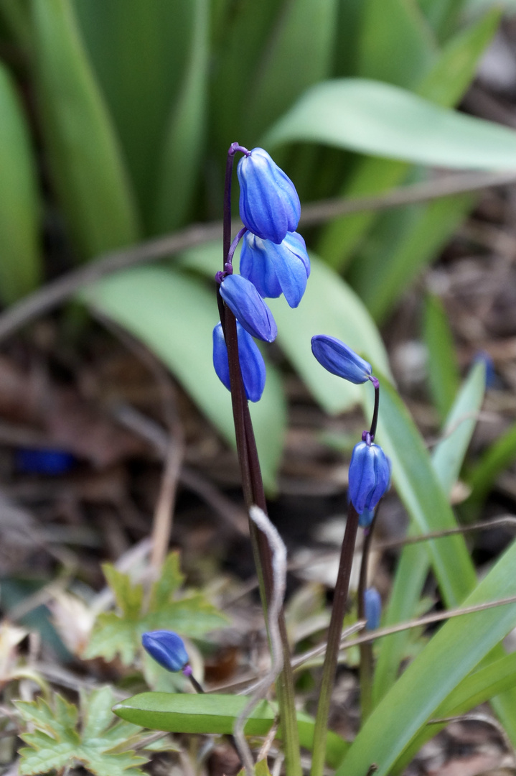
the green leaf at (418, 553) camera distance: 225 millimetres.
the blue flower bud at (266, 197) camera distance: 156 millimetres.
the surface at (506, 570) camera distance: 189 millimetres.
